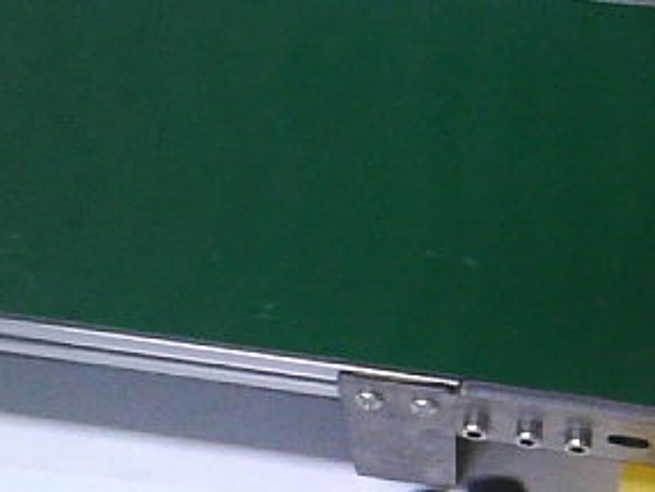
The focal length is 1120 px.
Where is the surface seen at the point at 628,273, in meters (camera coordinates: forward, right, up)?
(0.321, 0.087, -0.008)

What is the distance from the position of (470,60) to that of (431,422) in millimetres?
123

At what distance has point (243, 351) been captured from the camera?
0.318 m

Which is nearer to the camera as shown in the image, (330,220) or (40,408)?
(330,220)

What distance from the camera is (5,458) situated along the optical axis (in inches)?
15.13

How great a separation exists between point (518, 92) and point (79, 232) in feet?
0.469

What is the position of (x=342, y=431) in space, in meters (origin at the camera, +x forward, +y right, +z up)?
(0.377, 0.005, -0.062)

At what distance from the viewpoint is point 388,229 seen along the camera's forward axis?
337 millimetres

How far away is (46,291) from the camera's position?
1.096ft

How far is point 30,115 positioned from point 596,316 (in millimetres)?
189

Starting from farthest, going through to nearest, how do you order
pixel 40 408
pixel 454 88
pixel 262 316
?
1. pixel 40 408
2. pixel 454 88
3. pixel 262 316

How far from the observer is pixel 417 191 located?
0.343 meters

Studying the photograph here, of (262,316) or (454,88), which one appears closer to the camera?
(262,316)

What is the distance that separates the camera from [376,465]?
36.0cm

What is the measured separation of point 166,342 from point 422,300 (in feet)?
0.238

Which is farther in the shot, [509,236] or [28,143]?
[28,143]

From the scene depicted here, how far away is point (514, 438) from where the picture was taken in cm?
31.0

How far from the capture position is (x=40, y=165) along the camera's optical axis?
36.0cm

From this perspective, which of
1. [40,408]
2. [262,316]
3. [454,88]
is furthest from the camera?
[40,408]

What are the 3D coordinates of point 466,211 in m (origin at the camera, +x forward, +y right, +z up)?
(0.338, 0.042, 0.010)

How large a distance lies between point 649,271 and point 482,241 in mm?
50

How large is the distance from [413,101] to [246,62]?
5.7 cm

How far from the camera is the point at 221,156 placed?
1.171 feet
